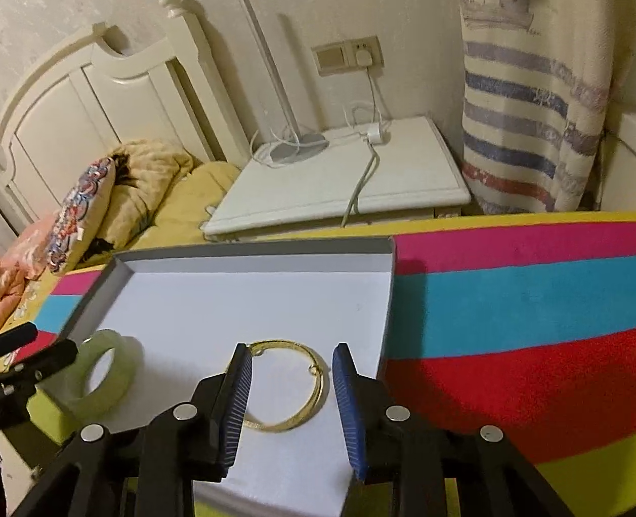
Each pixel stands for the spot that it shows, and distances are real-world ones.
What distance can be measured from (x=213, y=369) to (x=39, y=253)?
1260 millimetres

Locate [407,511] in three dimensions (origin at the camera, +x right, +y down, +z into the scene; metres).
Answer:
(0.018, 0.047, 0.043)

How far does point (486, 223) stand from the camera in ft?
0.735

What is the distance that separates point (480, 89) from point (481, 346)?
1.627 feet

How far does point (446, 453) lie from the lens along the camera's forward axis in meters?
0.062

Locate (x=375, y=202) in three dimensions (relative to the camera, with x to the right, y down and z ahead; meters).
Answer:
(0.101, -0.097, 0.533)

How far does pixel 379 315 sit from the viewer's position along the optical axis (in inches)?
7.46

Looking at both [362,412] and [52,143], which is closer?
[362,412]

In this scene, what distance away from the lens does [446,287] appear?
0.194m

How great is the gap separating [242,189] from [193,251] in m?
0.490

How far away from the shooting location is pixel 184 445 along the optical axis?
0.198 feet

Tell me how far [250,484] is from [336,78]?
34.19 inches

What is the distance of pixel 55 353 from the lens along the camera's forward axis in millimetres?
143

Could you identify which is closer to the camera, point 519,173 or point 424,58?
point 519,173

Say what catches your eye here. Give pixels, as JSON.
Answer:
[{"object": "gold bangle", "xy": [289, 387]}]

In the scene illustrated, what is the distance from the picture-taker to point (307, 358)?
0.180 meters

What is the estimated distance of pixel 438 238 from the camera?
22.6 centimetres

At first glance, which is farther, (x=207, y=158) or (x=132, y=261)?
(x=207, y=158)
